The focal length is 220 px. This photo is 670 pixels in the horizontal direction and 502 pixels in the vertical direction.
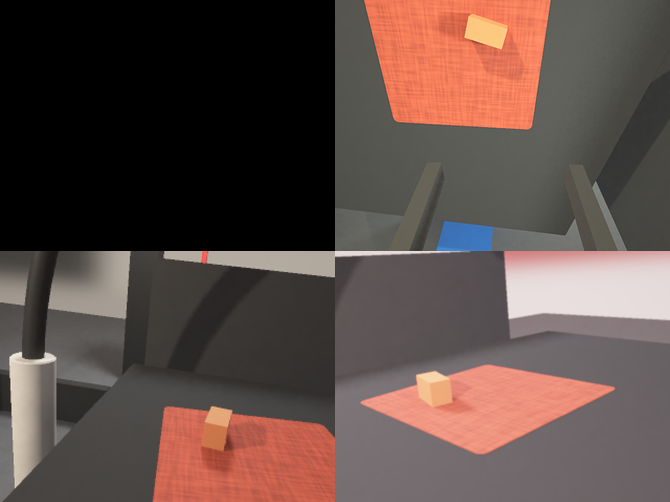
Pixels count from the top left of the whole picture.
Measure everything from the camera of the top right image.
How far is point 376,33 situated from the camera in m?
0.372

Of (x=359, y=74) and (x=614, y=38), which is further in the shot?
(x=359, y=74)

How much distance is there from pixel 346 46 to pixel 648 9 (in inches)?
19.97

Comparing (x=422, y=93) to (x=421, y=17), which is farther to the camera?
(x=422, y=93)

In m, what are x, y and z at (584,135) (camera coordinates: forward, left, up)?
(0.476, -0.178, -0.022)

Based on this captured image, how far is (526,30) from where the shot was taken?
0.364m

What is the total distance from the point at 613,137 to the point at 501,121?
0.247 meters

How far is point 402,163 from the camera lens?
0.532 metres

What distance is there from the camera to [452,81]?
415mm

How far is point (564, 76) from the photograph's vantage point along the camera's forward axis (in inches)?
15.98

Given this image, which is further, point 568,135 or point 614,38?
point 568,135

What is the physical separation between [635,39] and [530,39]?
17.6 cm

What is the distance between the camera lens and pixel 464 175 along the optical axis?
21.58 inches

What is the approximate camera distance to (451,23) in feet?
1.184

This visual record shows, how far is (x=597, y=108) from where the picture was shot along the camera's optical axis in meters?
0.440

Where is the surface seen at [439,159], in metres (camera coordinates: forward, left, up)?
(0.521, 0.150, -0.080)

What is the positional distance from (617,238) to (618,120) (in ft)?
5.499

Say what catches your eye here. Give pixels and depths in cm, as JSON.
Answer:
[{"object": "block", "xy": [485, 31], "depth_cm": 33.3}]
